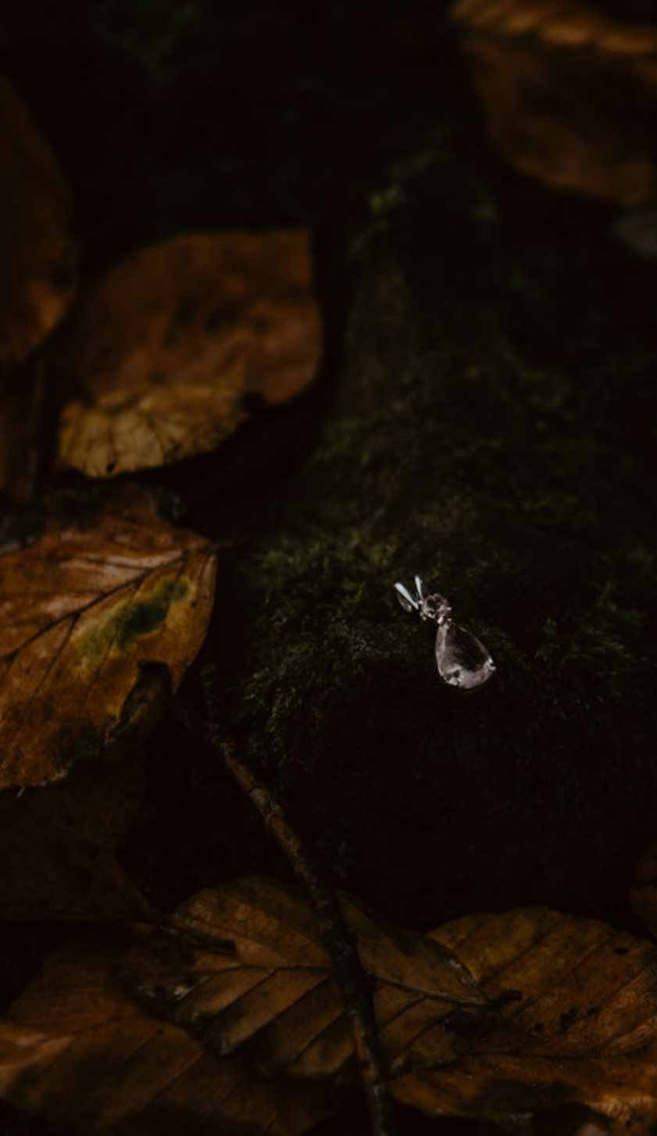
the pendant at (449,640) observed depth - 23 centimeters
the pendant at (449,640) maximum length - 2 centimeters
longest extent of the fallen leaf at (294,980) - 6 centimeters
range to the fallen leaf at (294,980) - 21 centimeters
